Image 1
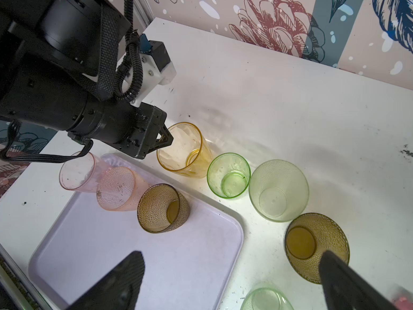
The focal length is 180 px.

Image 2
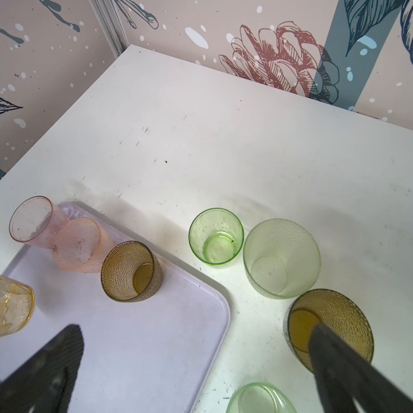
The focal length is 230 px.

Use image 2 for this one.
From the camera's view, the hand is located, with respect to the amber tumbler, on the right.
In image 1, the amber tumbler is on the right.
